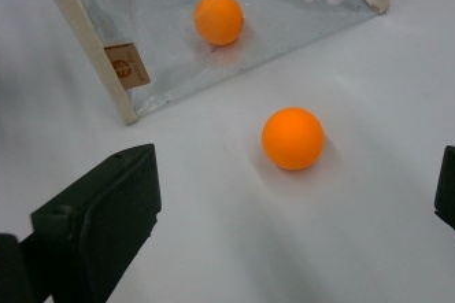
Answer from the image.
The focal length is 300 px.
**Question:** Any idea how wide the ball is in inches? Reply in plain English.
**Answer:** The width of the ball is 1.5 inches.

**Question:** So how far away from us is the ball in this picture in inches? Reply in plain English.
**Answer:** In camera coordinates, the ball has a depth of 7.0 inches.

